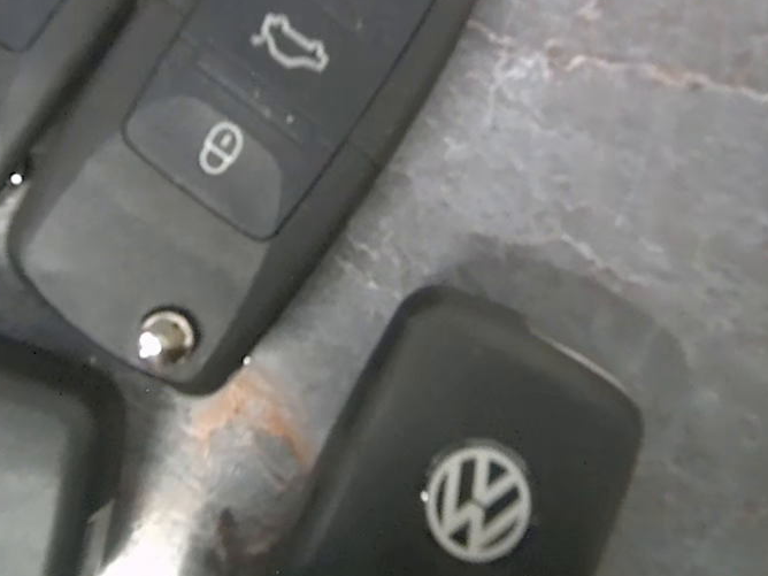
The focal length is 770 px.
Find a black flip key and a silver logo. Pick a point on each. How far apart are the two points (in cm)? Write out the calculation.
Black flip key: pixel (444, 545), depth ≈ 8.6 cm
Silver logo: pixel (475, 483), depth ≈ 8.6 cm
Difference in the image plane ≈ 0.7 cm
Depth difference = 8.6 − 8.6 = 0.0 cm
Straight-line distance = √(difference in the image plane² + depth difference²) = √(0.7² + 0.0²) = 0.7 cm
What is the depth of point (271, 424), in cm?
10.4
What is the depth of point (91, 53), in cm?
9.0
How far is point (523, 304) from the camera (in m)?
0.103
